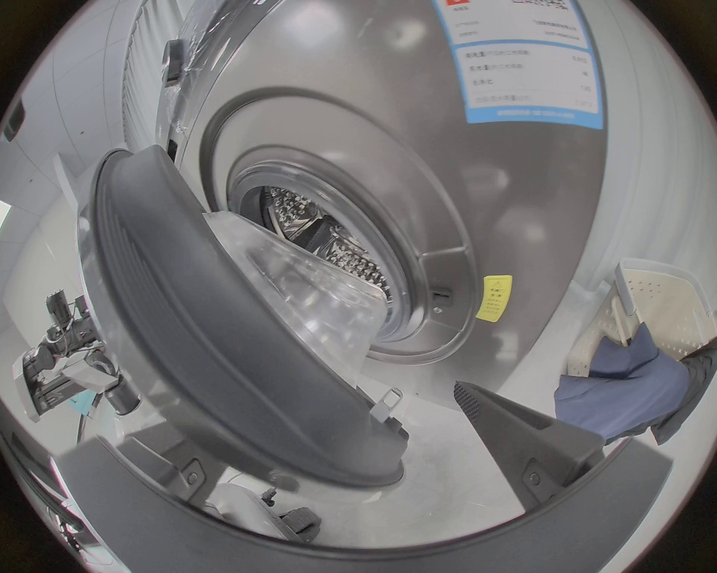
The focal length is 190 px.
<question>Compute the depth of the yellow sticker at pixel (495, 297) in camera coordinates.</question>
<answer>Somewhere near 131 millimeters.</answer>
<question>What is the depth value of the surface at (462, 144)?</question>
<answer>The camera is 75 millimeters from the surface at (462, 144).</answer>
<question>camera to the surface at (295, 140) longer than camera to the surface at (424, 403)? Return a boolean.</question>
<answer>false</answer>
<question>Which sits in front relative to the camera, the surface at (241, 152) or the surface at (447, 243)?</question>
<answer>Should be the surface at (447, 243).</answer>
<question>I'd like to know the distance between the surface at (424, 403) and the yellow sticker at pixel (495, 297).</question>
<answer>Roughly 489 millimeters in a straight line.</answer>
<question>What is the true 3D distance from the surface at (396, 310) to the surface at (447, 243)?</question>
<answer>roughly 116 millimeters</answer>
